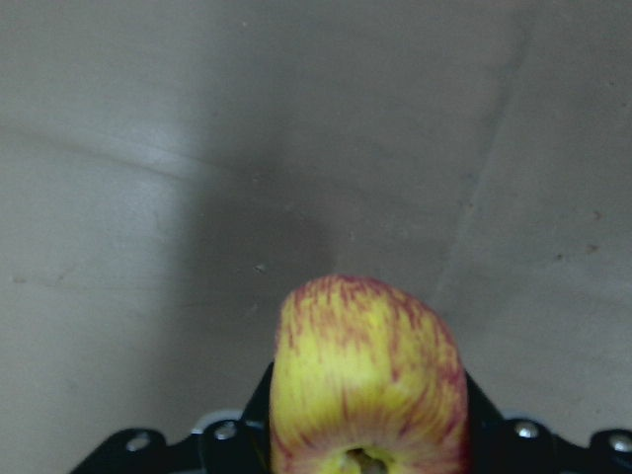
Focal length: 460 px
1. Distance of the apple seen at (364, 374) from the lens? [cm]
Around 10.9cm.
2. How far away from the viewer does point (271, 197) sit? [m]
0.206m from the camera.
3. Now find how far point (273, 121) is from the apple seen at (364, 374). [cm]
~12.5cm
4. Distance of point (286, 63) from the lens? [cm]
Looks like 19.2cm.
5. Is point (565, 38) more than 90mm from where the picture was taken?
Yes
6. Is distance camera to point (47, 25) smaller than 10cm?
No
